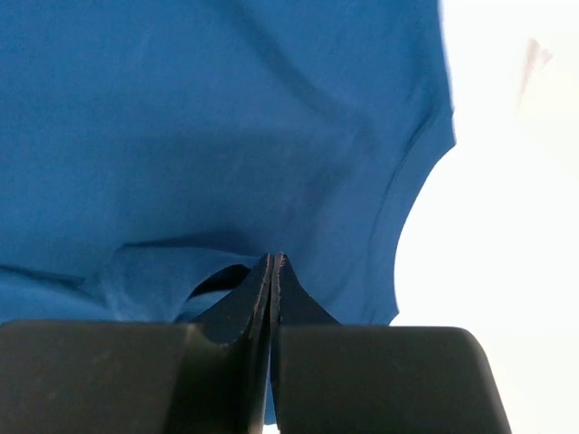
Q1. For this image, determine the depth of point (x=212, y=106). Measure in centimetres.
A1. 22.7 centimetres

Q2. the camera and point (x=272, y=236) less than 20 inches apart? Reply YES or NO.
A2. YES

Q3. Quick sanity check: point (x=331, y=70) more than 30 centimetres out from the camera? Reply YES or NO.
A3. NO

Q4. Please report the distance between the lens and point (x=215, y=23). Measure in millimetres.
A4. 213 millimetres

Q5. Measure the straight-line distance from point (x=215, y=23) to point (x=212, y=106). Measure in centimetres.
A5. 4.8 centimetres

